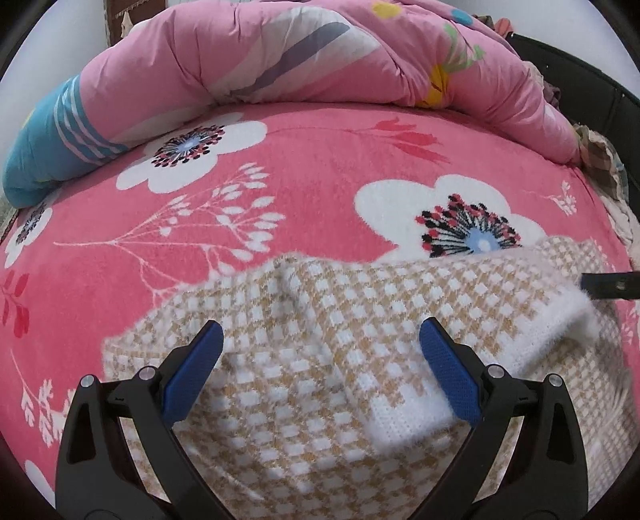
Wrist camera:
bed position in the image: column 320, row 159
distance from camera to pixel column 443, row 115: 409 mm
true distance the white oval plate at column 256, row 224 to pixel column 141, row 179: Not visible
